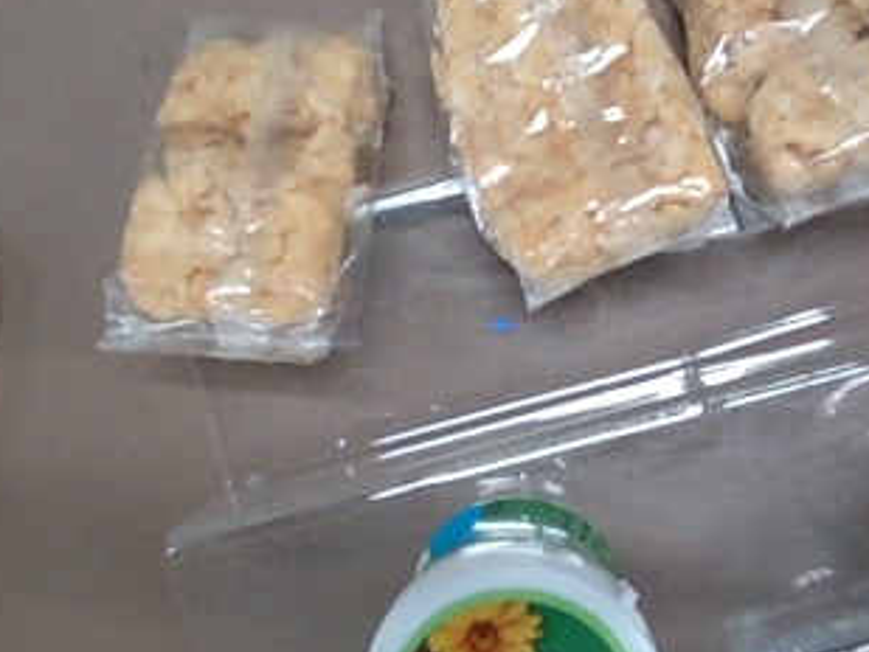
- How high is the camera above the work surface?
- 358 mm
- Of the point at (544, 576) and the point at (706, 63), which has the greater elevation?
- the point at (544, 576)
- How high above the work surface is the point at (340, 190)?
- 41 mm
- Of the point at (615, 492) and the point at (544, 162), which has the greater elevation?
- the point at (544, 162)
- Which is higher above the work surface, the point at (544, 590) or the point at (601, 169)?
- the point at (544, 590)
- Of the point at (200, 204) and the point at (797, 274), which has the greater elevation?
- the point at (200, 204)
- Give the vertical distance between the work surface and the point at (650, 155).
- 50 mm
